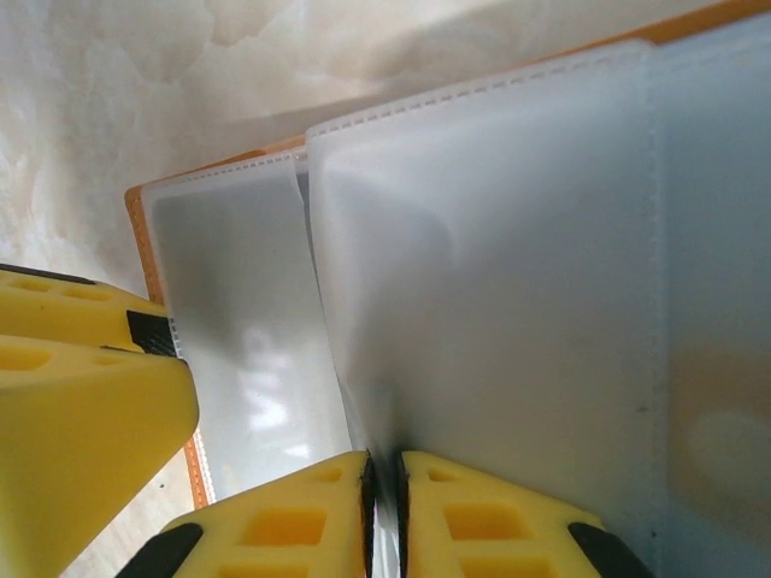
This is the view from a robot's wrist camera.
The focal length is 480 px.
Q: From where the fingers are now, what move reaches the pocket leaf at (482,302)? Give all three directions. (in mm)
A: 14 mm to the right, 40 mm up and 5 mm back
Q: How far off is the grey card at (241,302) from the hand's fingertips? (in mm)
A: roughly 47 mm
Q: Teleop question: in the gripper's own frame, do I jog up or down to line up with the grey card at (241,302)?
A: up
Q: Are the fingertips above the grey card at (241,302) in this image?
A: no
